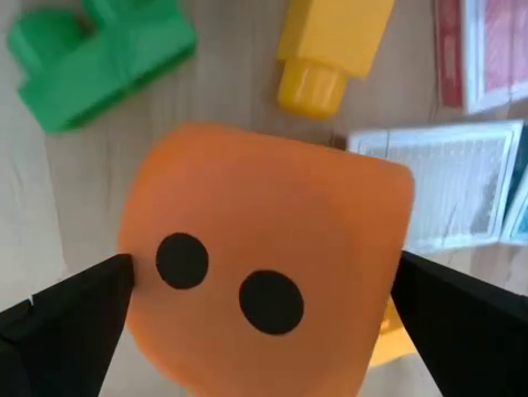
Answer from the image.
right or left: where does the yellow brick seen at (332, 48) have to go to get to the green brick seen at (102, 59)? left
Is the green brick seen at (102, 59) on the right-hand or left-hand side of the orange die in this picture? left
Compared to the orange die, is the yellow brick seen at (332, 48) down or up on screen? up
